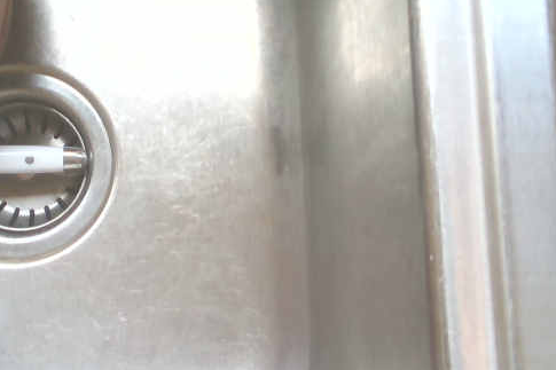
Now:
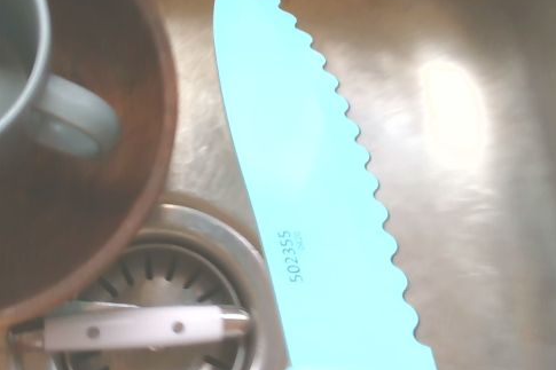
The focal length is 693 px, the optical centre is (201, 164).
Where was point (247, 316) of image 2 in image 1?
[84, 155]
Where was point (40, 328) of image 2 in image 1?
out of view
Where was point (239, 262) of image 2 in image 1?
[81, 116]
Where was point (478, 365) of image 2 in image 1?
[256, 194]
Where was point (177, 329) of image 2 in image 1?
[29, 161]
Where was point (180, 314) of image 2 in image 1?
[33, 151]
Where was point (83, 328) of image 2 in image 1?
out of view
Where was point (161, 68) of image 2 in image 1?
out of view
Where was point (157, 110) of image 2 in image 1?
out of view
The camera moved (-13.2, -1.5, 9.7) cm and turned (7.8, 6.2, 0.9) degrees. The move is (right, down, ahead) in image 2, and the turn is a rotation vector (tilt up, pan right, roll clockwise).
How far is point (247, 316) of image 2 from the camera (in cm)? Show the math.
In image 1: (84, 155)
Lens distortion: small
With the camera's turn undone = (84, 155) rotated by (-7.8, -6.2, -0.9) degrees = (4, 253)
Shift in x = 4 - 247 = -243 px
Pixels from centre = 4 - 201 = -197 px
Depth = (focal length · move right - pixels from centre · move ahead) / shift = (693 · (-13.2) - (-197) · 9.7) / (-243) = (-9147.6 - (-1910.9)) / (-243) = -7236.7 / (-243) = 29.8 cm
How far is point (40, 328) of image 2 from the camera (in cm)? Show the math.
In image 1: out of view, so can't triangulate
Depth ≈ 28.1 cm
